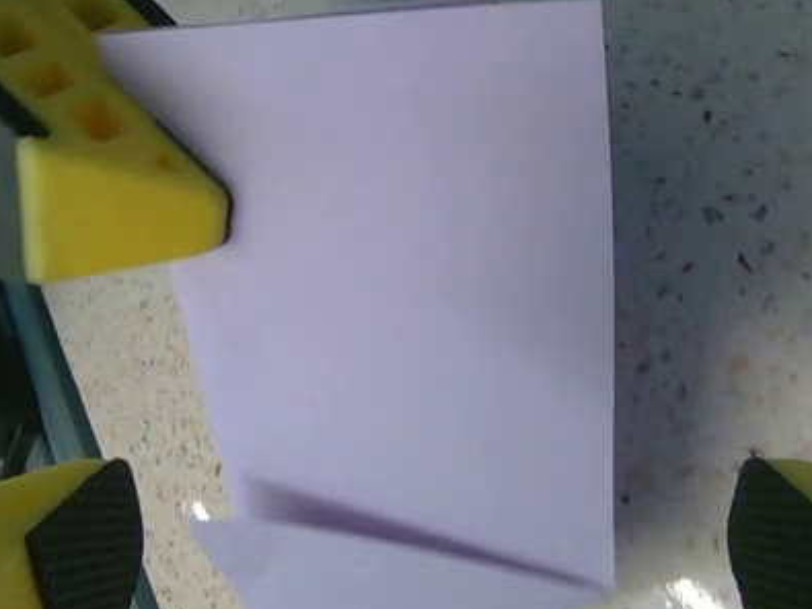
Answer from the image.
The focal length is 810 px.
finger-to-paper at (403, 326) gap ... 57 millimetres
